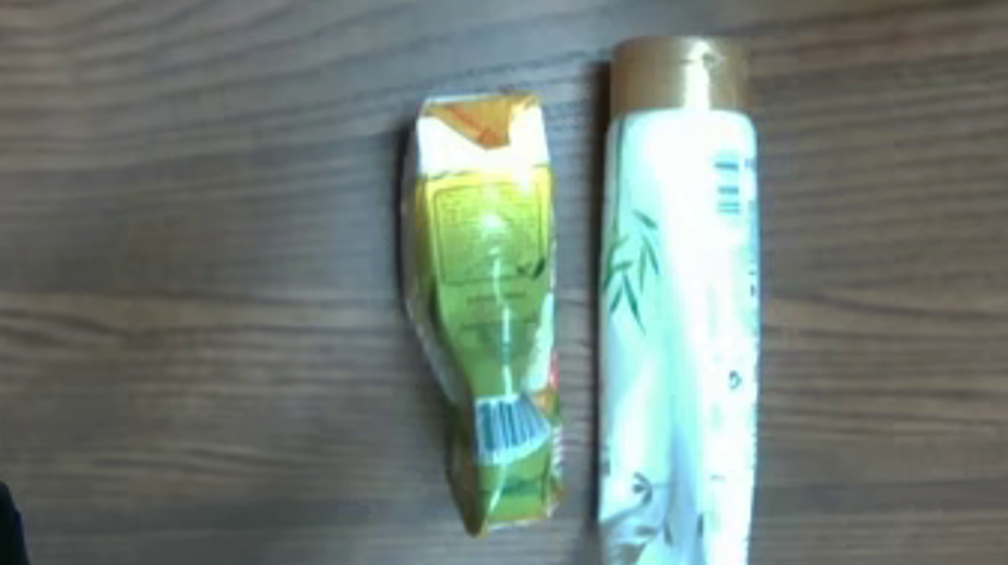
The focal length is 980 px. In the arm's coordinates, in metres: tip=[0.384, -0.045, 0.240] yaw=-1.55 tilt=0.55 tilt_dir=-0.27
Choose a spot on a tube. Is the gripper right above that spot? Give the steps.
Tube: at (680, 147)
Going straight down, the gripper lands at: (393, 339)
Error right in the picture ≈ 0.087 m
Error up in the picture ≈ 0.064 m
Picture right, in the arm's axes = (cos(yaw), sin(yaw)) = (cos(-1.55), sin(-1.55)) = (0.021, -1.000)
Picture up, in the arm's axes = (-sin(yaw), cos(yaw)) = (1.000, 0.021)
Move = error right × picture right + error up × picture up = 0.087 × (0.021, -1.000) + 0.064 × (1.000, 0.021) = (0.066, -0.086) m
Target = tip + move = (0.384, -0.045) + (0.066, -0.086) = (0.450, -0.131) m
Distance to move = √(0.066² + (-0.086)²) = 0.108 m
Lined up (within 0.02 m)? 0.108 ≥ 0.02, so no
